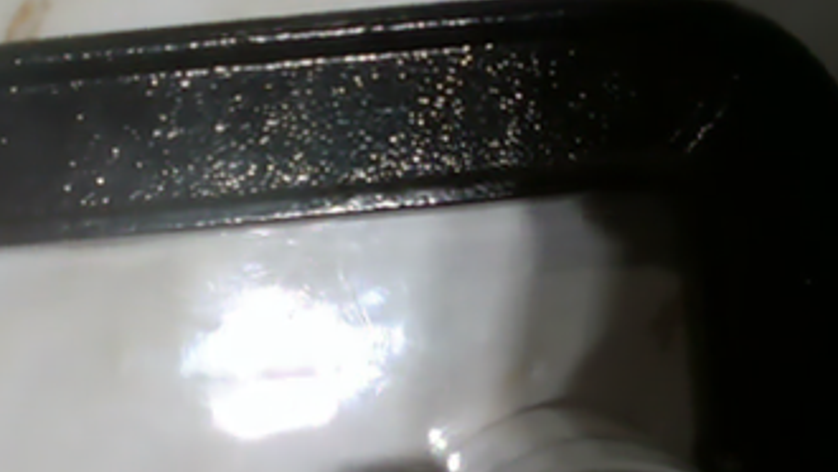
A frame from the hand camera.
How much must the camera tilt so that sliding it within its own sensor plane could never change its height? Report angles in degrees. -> 3
